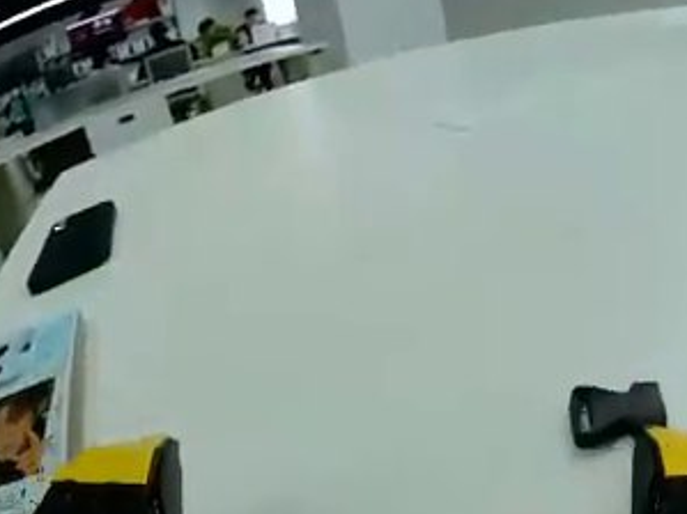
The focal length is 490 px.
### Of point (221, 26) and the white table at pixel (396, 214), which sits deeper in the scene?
The more distant is point (221, 26).

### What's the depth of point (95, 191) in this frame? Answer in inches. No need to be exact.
22 inches from the camera.

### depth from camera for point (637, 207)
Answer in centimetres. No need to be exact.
It's about 23 centimetres away.

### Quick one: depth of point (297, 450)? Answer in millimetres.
It's about 153 millimetres away.

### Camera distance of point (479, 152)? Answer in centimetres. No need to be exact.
About 35 centimetres.

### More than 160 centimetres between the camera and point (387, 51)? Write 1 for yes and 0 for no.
1

